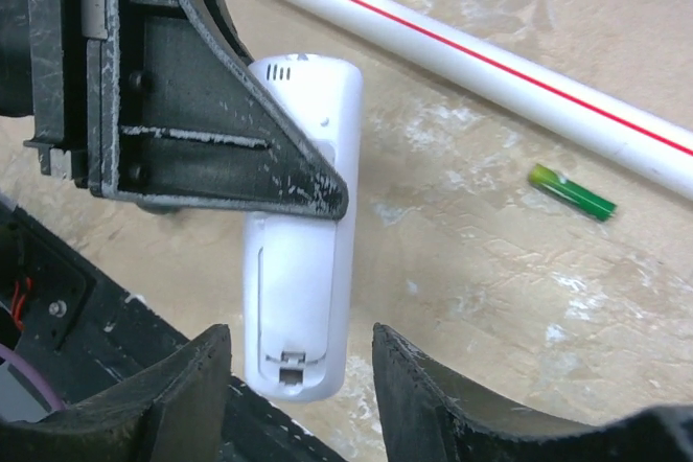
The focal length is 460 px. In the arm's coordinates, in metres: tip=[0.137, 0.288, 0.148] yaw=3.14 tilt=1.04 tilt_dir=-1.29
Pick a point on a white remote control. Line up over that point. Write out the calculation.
White remote control: pixel (298, 248)
Going straight down, the gripper lands at: (344, 336)
Offset right in the picture ≈ -0.009 m
Offset up in the picture ≈ 0.033 m
Picture right, in the arm's axes = (cos(yaw), sin(yaw)) = (cos(3.14), sin(3.14)) = (-1.000, 0.002)
Picture up, in the arm's axes = (-sin(yaw), cos(yaw)) = (-0.002, -1.000)
Move = offset right × picture right + offset up × picture up = -0.009 × (-1.000, 0.002) + 0.033 × (-0.002, -1.000) = (0.009, -0.033) m
Goal = tip + move = (0.137, 0.288) + (0.009, -0.033) = (0.146, 0.255) m
Length of the move = √(0.009² + (-0.033)²) = 0.034 m
Already lined up (within 0.02 m)? 0.034 ≥ 0.02, so no
